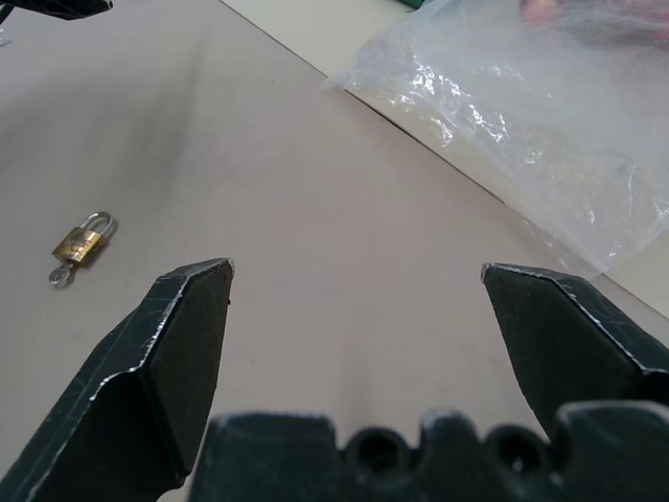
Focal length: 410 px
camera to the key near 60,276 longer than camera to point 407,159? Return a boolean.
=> False
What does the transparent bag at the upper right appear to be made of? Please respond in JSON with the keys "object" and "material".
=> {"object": "transparent bag", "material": "plastic"}
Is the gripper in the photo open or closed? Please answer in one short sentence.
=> The gripper is open.
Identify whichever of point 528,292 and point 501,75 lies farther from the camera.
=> Comparing point 501,75 and point 528,292, the more distant object is point 501,75.
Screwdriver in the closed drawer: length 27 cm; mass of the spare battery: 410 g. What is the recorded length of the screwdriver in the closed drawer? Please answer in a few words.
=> 27 cm
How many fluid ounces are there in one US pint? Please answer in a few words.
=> 16 US fluid ounces
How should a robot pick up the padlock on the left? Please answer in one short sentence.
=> It should grasp the padlock firmly by the sides of its body.
